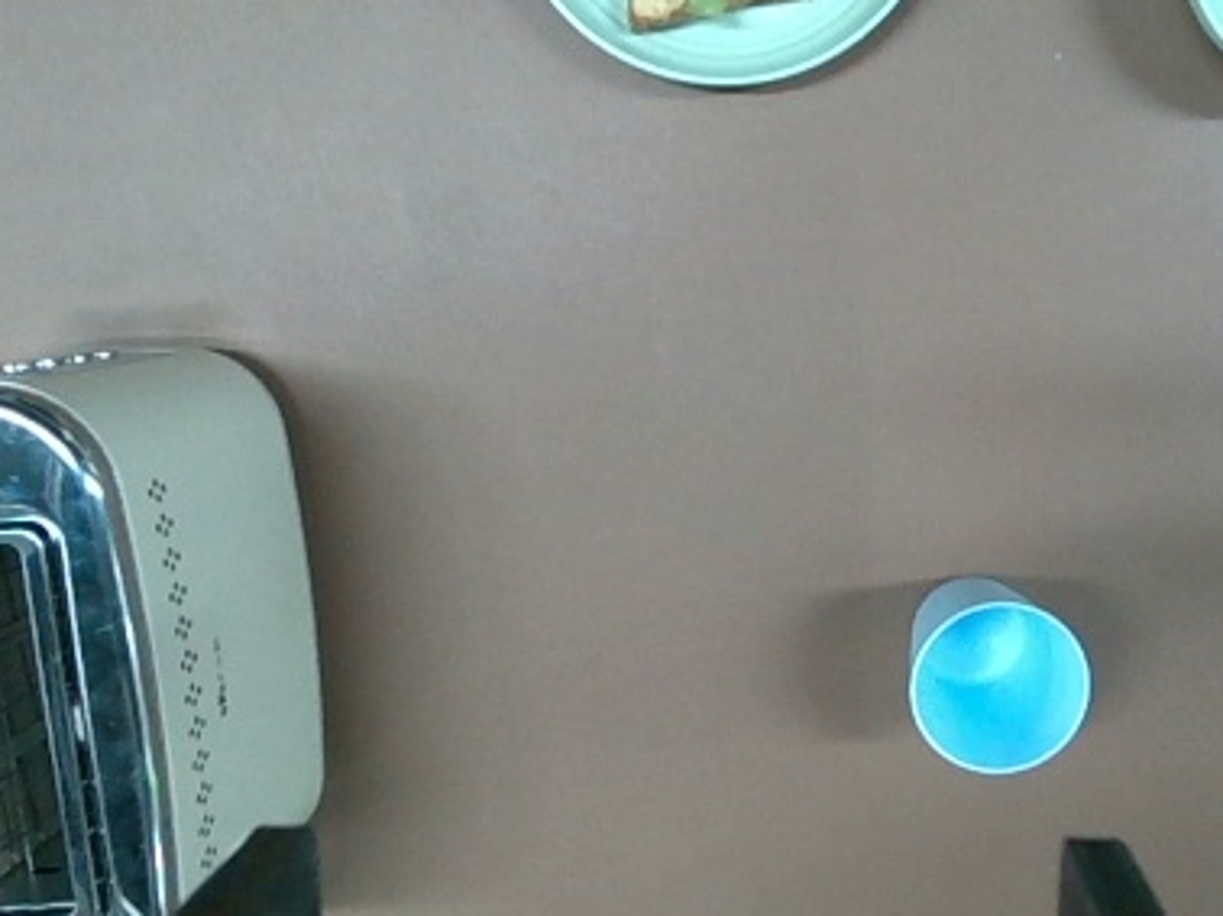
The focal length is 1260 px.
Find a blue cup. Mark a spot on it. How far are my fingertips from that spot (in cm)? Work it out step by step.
Where the fingertips would meet: at (691, 905), depth ≈ 16.4 cm
Blue cup: at (1001, 678), depth ≈ 60.4 cm
Ahead = object depth − fingertip depth = 60.4 − 16.4 = 44.0 cm
Right of the fingertips ≈ 12.1 cm
Down from the fingertips ≈ 5.6 cm
Straight-line distance = √(ahead² + right² + down²) = √(44.0² + 12.1² + 5.6²) = 46.0 cm
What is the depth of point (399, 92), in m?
0.585
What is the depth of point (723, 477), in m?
0.611
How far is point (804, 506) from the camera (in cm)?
61.3
